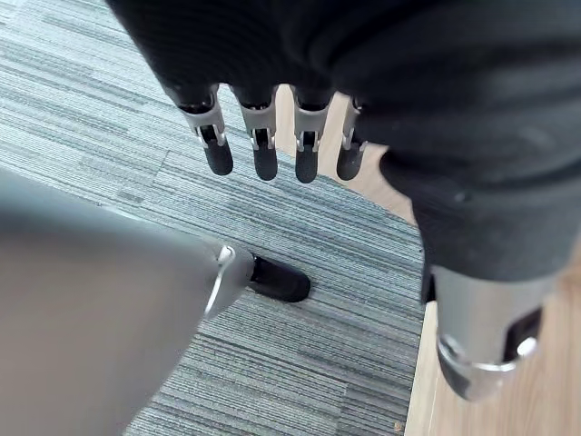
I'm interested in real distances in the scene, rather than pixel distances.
Prompt: Could you work out the distance between point (100,142) and point (391,238)?
Response: 623 mm

Prompt: What distance separates point (184,313) from the camera?
Response: 155 mm

Prompt: does point (456,363) sit closer to the lens than point (100,142) does
True or false?
Response: true

Prompt: In the actual world, point (39,146) is how far from point (80,272)?
Response: 626 mm

